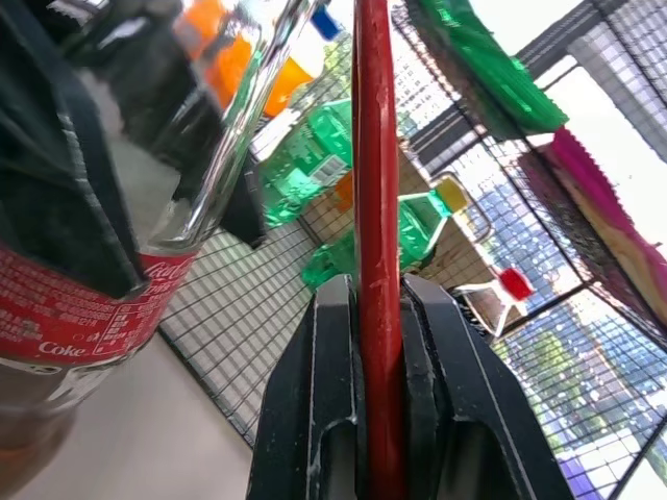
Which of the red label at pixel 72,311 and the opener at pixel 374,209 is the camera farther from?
red label
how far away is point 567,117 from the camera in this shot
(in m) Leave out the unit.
0.200
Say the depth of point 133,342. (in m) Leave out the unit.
0.109
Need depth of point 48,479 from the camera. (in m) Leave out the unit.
0.140
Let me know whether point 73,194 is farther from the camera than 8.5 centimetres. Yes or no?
no
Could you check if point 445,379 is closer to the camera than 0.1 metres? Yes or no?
yes
